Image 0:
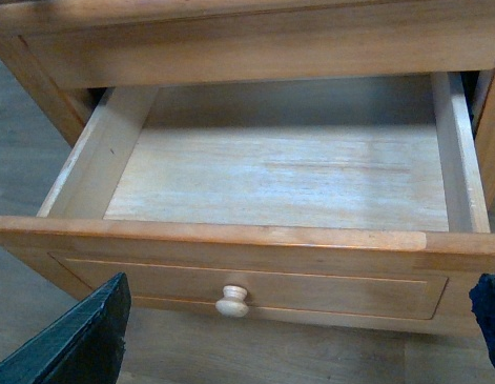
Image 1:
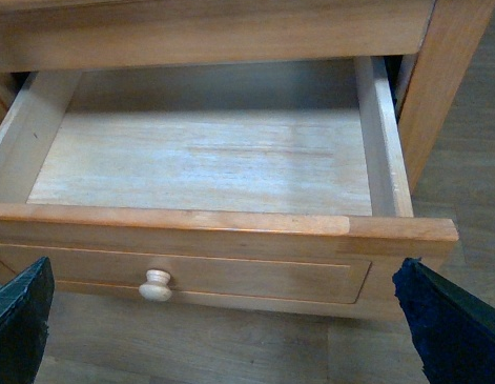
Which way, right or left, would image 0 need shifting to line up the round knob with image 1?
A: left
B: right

A

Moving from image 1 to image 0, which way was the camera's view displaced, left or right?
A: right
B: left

B

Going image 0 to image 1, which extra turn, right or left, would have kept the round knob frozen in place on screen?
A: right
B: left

B

